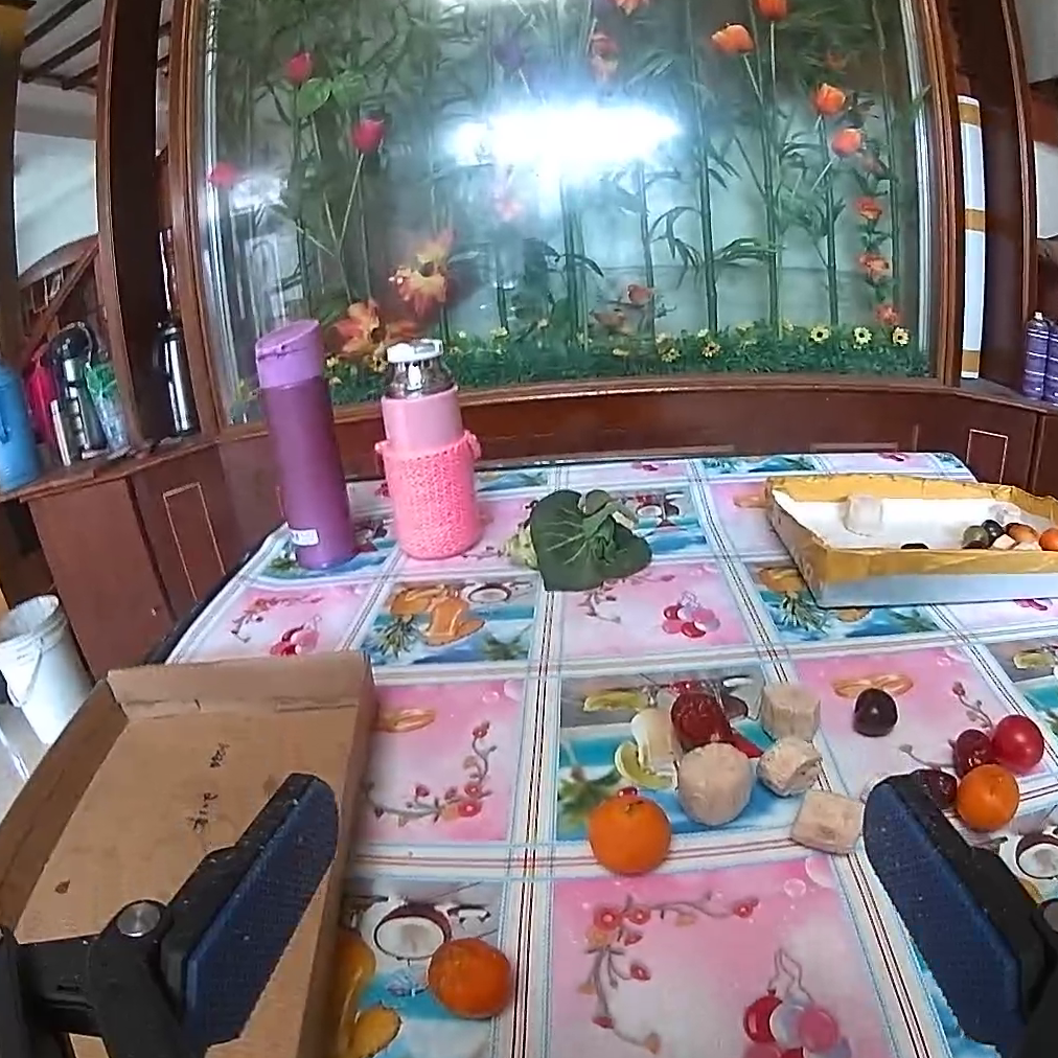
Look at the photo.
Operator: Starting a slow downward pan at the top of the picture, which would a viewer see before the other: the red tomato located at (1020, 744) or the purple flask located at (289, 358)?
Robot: The purple flask
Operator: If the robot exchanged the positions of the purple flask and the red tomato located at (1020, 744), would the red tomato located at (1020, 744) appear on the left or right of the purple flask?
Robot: Left
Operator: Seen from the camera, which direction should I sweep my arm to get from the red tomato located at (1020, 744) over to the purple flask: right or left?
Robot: Left
